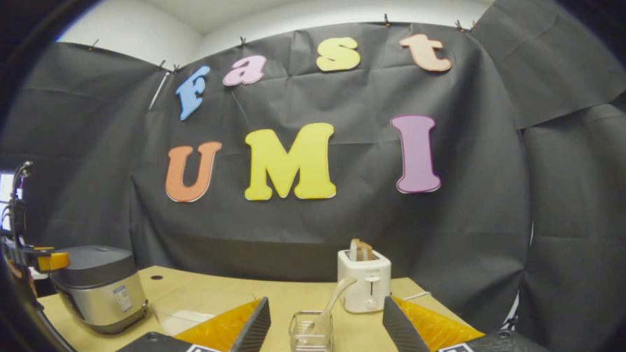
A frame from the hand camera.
Which is the more distant of the point at (364, 299) and the point at (402, 163)?
[a] the point at (364, 299)
[b] the point at (402, 163)
[b]
How far into the scene is the point at (206, 154), counting from the camera?
[a] 39 inches
[b] 62 inches
[a]
From the camera, how far is the point at (235, 271)?
[a] 15 inches
[b] 32 inches
[b]
Straight-line distance, the point at (364, 299) to the point at (206, 154)?
[a] 4 inches
[b] 8 inches
[c] 37 inches
[d] 18 inches
[c]
When you look at this photo, can you tell me which of the two, the point at (270, 114) or the point at (489, 173), is positioned farther away from the camera that took it?
[a] the point at (489, 173)
[b] the point at (270, 114)
[b]
Checking: how far is the point at (453, 176) from my camera right now?
[a] 128 inches
[b] 28 inches
[c] 60 inches
[b]
